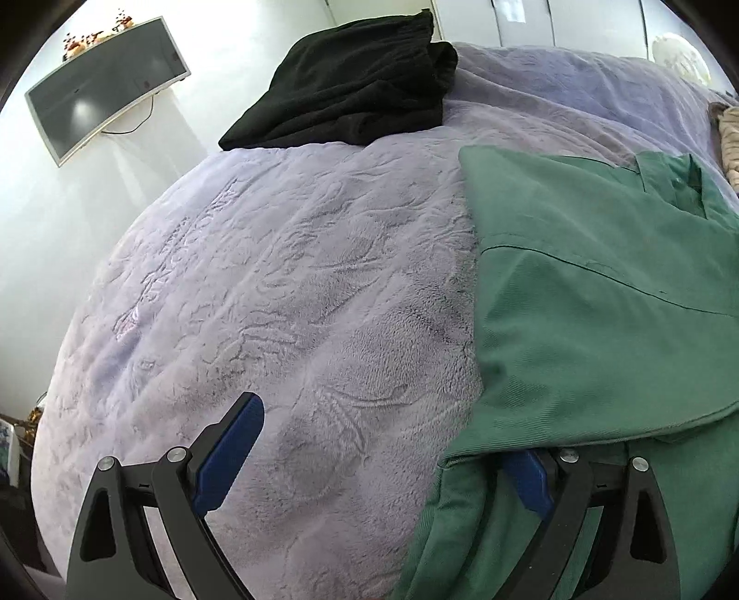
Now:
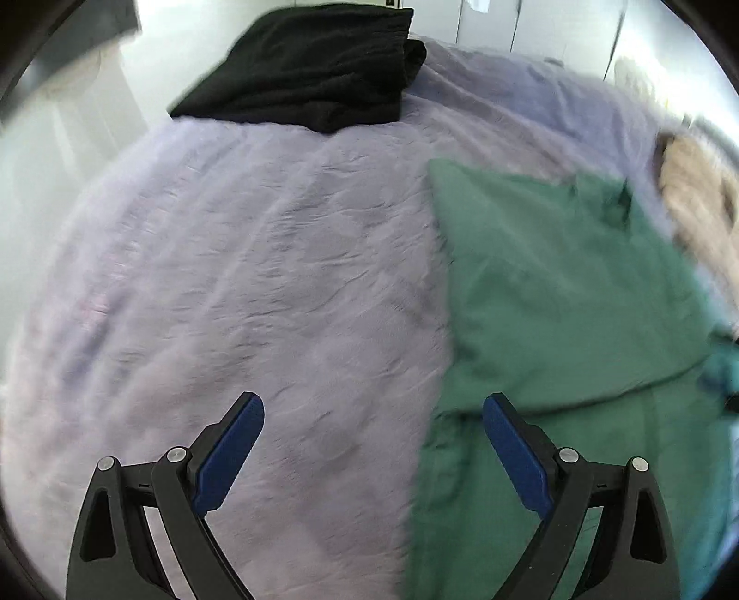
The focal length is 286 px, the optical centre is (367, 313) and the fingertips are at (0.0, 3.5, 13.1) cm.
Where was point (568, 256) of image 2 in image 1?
[642, 243]
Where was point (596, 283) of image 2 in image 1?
[678, 273]
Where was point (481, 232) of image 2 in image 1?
[524, 218]
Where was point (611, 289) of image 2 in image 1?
[696, 282]
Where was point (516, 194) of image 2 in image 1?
[569, 174]
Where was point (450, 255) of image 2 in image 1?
[481, 244]
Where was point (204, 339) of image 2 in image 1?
[206, 350]
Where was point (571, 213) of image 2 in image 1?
[636, 195]
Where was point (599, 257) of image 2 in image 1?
[677, 245]
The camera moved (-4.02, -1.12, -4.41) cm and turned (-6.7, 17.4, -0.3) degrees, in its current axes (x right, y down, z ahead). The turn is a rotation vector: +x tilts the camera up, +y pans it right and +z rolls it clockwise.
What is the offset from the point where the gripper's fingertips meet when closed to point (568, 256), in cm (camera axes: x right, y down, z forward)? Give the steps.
In image 1: (642, 243)
Lens distortion: too large to triangulate
Depth by eye: about 20.0 cm
Right of the camera: about 17.5 cm
Down from the camera: about -5.0 cm
From the fingertips = (right, down, depth) - fingertips = (17.5, -5.0, 20.0) - (0.0, 3.5, 13.1) = (17.5, -8.5, 6.9) cm
Between the fingers? no
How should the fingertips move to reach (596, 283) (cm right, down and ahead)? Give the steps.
In image 1: (678, 273)
Lens distortion: too large to triangulate
Depth by eye: about 19.0 cm
Right of the camera: about 20.2 cm
Down from the camera: about -2.6 cm
From the fingertips = (right, down, depth) - fingertips = (20.2, -2.6, 19.0) - (0.0, 3.5, 13.1) = (20.2, -6.1, 5.9) cm
Between the fingers? no
